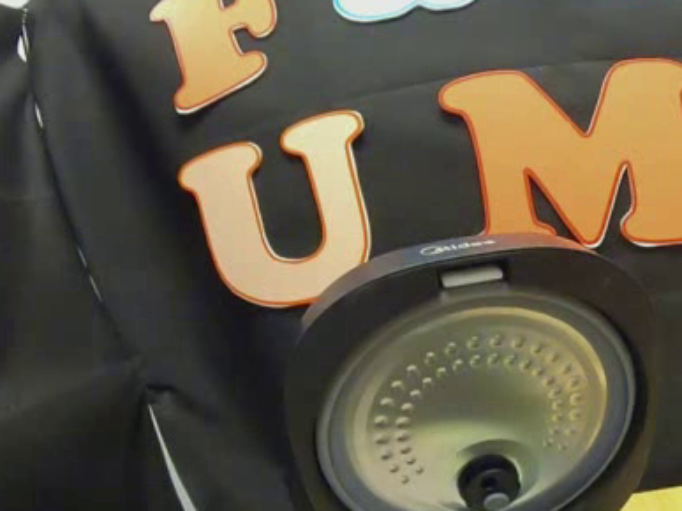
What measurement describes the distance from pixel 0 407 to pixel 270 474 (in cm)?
51.7

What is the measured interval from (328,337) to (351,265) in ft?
1.70

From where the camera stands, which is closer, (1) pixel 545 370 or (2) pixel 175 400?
(1) pixel 545 370

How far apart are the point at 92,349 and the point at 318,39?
2.208 feet

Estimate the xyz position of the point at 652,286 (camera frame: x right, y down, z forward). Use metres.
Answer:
(0.402, 0.026, 0.655)

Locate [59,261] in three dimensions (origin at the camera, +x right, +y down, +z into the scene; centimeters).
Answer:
(-49.4, -1.6, 91.3)

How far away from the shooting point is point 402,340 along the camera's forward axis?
290 millimetres

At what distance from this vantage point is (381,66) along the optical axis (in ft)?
2.57

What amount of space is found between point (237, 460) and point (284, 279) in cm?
41.7

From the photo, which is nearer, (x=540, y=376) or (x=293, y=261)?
(x=540, y=376)

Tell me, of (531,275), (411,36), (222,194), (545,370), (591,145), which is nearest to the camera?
(531,275)

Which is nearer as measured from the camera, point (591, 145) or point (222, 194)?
point (591, 145)

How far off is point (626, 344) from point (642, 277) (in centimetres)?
43.8

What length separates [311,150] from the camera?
0.81 meters

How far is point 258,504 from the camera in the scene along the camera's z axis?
37.75 inches

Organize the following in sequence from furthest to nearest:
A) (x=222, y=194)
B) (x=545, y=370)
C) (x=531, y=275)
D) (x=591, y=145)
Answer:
(x=222, y=194), (x=591, y=145), (x=545, y=370), (x=531, y=275)

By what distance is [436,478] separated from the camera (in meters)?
0.32

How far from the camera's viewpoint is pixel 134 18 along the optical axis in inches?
37.65

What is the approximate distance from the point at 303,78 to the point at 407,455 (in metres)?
0.68

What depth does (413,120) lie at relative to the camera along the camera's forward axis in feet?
2.51

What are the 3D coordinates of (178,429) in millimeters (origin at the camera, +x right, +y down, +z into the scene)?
(-304, 344, 955)

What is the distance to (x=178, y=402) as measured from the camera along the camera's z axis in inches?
37.71

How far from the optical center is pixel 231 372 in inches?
37.37
